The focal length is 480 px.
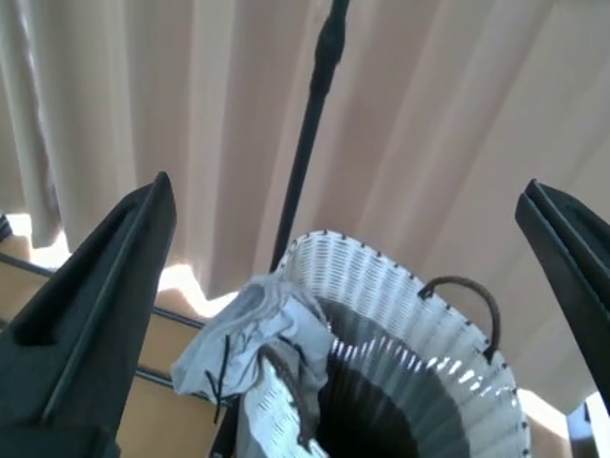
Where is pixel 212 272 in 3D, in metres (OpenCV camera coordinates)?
(-0.224, 0.107, 1.166)

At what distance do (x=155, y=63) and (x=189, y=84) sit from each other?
0.213 ft

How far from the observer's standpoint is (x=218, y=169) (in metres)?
0.965

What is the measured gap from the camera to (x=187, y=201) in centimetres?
103.4

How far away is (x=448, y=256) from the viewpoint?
102.7cm

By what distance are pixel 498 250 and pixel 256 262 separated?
0.543 meters

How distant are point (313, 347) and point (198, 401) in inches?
18.61

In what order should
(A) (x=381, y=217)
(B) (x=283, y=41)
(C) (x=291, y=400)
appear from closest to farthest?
(C) (x=291, y=400)
(B) (x=283, y=41)
(A) (x=381, y=217)

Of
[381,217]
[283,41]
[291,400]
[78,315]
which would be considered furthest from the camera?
[381,217]

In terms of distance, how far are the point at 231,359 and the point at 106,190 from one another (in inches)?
24.26

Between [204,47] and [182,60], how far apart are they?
0.044 m

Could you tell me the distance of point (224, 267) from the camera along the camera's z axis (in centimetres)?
117.0

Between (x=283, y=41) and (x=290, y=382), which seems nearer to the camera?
(x=290, y=382)

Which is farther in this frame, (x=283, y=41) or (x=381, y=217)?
(x=381, y=217)

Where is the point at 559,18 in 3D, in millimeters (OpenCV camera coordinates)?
(371, -307, 672)

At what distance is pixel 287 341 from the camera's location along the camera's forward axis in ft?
2.035

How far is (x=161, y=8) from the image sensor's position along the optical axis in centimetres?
74.5

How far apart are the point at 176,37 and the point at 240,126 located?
0.193 meters

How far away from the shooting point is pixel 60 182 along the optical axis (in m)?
1.049

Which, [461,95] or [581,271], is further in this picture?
[461,95]

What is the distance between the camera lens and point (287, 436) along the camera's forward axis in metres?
0.586

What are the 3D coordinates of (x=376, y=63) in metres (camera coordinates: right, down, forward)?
(0.117, -0.269, 0.762)

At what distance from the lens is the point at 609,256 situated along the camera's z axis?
13.4 cm
